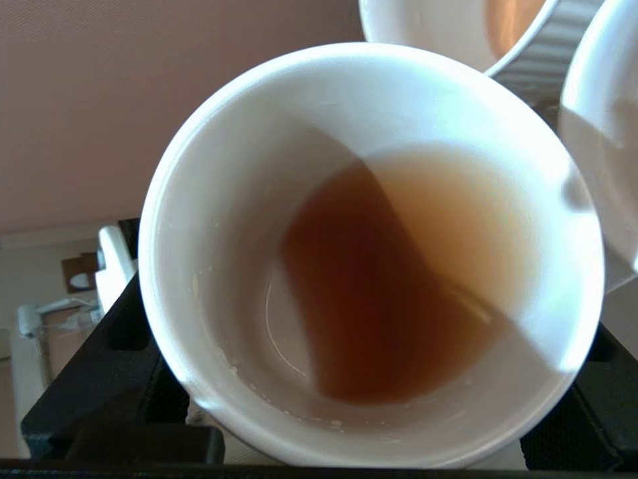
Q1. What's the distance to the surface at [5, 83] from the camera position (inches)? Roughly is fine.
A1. 13 inches

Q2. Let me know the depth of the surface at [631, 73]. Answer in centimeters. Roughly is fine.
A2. 14 centimeters

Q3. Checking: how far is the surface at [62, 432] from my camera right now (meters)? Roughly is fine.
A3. 0.06 meters

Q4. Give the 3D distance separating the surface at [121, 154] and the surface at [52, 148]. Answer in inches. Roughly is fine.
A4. 2 inches

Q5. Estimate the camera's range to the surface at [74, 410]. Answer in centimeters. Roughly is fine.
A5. 7 centimeters

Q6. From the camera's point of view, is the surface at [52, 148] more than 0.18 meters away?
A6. Yes

